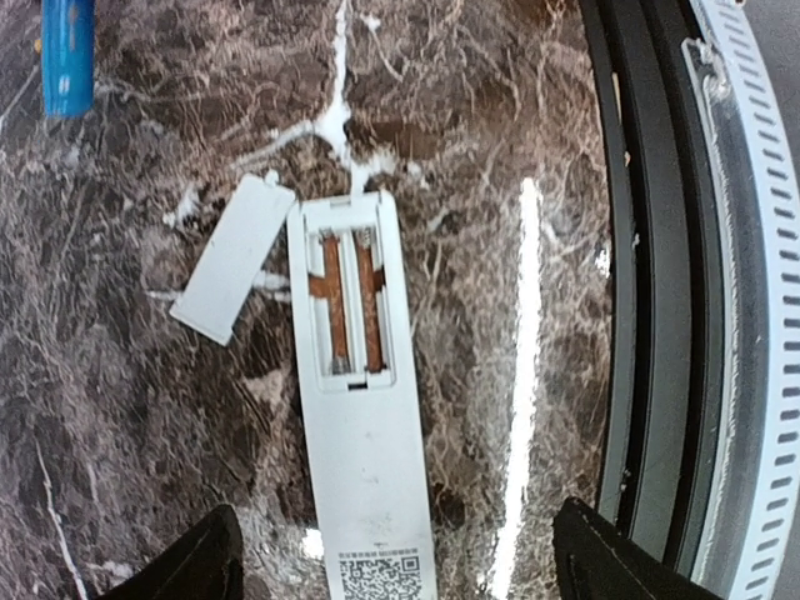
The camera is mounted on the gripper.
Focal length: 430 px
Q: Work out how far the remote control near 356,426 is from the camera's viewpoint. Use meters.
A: ~0.12m.
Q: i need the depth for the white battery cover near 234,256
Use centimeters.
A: ~15cm.
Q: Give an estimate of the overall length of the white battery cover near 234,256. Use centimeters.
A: ~6cm.
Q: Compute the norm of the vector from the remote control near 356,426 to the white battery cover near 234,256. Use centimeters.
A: ~8cm.
